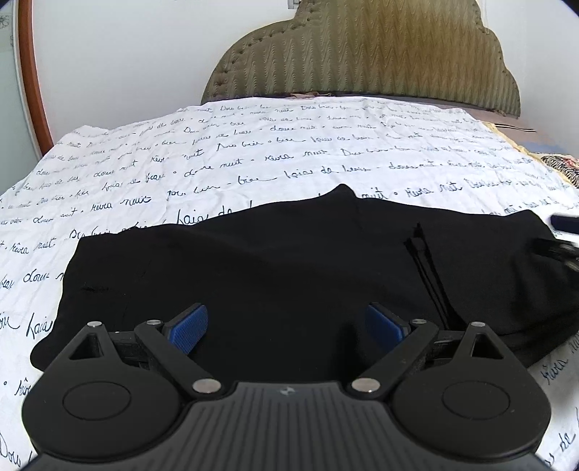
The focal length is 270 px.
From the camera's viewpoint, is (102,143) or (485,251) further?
(102,143)

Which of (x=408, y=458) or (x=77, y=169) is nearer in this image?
(x=408, y=458)

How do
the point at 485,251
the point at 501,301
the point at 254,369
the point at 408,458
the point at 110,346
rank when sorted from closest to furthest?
the point at 408,458 < the point at 110,346 < the point at 254,369 < the point at 501,301 < the point at 485,251

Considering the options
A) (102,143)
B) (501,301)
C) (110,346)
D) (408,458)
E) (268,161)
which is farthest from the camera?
(102,143)

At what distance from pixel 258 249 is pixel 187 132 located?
0.402m

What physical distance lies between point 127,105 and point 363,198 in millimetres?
1082

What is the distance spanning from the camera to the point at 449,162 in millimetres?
391

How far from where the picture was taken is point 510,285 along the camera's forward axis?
186 millimetres

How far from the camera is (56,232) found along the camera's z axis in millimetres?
268

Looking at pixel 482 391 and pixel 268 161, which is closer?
pixel 482 391

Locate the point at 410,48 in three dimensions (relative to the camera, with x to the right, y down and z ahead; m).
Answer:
(0.590, -0.918, 0.944)

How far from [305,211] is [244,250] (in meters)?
0.069

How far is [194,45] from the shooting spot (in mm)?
810

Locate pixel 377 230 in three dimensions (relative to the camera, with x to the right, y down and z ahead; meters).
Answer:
(0.086, -0.011, 0.248)

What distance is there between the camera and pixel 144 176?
0.373 meters

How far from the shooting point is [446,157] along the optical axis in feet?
1.337

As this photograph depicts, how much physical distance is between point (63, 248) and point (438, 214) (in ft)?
1.446

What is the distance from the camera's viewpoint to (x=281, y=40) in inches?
33.33

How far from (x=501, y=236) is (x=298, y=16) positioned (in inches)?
42.59

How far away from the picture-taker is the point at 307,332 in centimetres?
16.9

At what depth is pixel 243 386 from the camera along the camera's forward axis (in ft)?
0.198

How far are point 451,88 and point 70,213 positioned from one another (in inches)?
66.44

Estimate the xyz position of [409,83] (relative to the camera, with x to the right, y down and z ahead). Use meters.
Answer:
(0.603, -0.776, 1.067)
